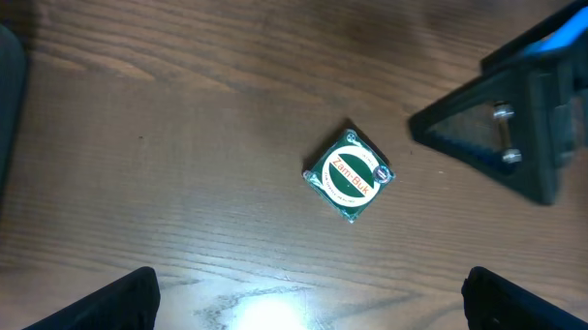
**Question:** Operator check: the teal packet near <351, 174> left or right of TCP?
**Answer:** right

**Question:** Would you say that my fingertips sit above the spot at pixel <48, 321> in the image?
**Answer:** yes

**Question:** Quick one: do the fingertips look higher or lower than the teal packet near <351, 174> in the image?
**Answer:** lower

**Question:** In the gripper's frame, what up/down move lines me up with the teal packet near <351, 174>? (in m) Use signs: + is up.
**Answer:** -0.056

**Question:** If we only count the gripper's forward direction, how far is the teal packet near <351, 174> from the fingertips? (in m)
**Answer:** 0.191

